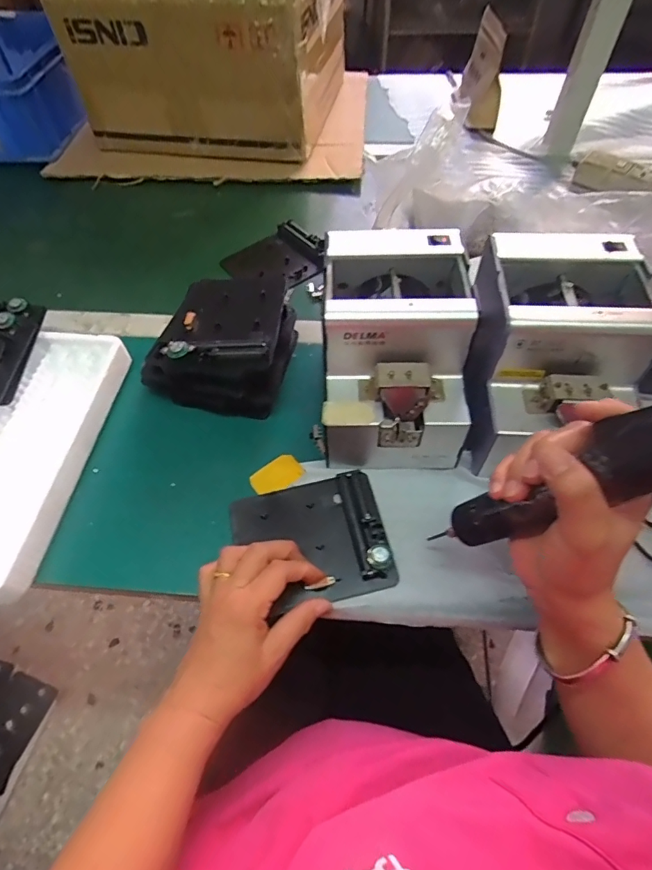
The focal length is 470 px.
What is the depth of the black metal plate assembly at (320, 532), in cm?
41.3
